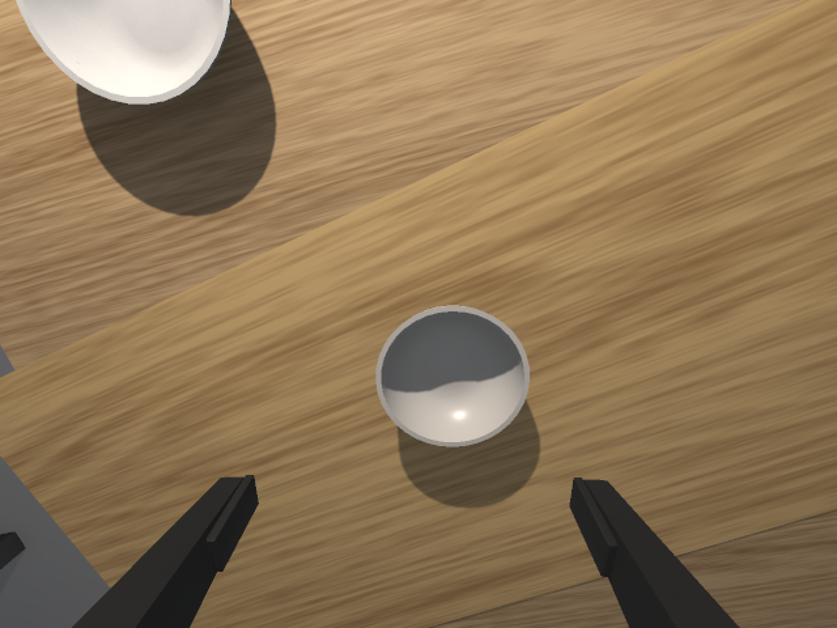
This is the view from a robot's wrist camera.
- how far is the bowl at (453,376) away from the gripper tips
A: 5.5 cm
B: 8.5 cm
C: 13.4 cm
- C
- How far is point (623,347) from where the fingertips are?
A: 27.3 cm
B: 12.0 cm
C: 18.1 cm
- C
- how far do I still have to push forward to be even with point (207,4)
A: 39.5 cm
B: 66.6 cm
C: 23.5 cm
D: 13.9 cm
- D
